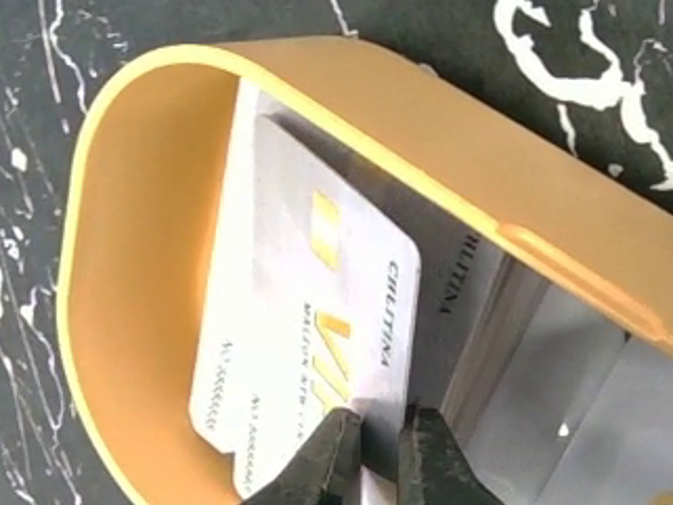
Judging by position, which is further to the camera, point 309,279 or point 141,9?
point 141,9

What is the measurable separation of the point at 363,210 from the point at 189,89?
44 mm

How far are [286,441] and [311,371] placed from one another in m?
0.02

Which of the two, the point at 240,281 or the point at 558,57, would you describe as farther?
the point at 240,281

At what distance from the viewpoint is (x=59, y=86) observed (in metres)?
0.24

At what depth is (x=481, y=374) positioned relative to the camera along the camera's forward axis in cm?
16.2

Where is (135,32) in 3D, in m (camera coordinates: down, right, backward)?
(-0.051, -0.046, -0.220)

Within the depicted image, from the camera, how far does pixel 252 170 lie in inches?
6.63

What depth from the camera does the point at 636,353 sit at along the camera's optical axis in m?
0.15

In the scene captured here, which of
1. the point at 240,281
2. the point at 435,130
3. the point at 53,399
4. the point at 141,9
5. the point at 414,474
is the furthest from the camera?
the point at 53,399

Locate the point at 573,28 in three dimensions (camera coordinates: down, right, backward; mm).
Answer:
(-37, 40, -150)

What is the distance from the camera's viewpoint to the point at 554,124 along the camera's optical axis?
0.16 metres

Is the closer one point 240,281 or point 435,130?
point 435,130

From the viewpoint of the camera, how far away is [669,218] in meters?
0.14

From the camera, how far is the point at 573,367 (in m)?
0.16

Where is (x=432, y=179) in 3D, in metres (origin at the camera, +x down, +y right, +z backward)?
(-0.010, 0.013, -0.123)

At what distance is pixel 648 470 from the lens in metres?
0.15

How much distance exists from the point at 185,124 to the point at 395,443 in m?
0.07

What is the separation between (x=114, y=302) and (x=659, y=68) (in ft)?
0.38

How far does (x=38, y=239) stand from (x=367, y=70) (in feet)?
0.50

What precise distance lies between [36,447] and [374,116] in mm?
218

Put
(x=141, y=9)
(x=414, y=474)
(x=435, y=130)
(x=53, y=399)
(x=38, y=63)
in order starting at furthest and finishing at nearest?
(x=53, y=399)
(x=38, y=63)
(x=141, y=9)
(x=435, y=130)
(x=414, y=474)

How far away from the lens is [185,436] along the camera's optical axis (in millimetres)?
201
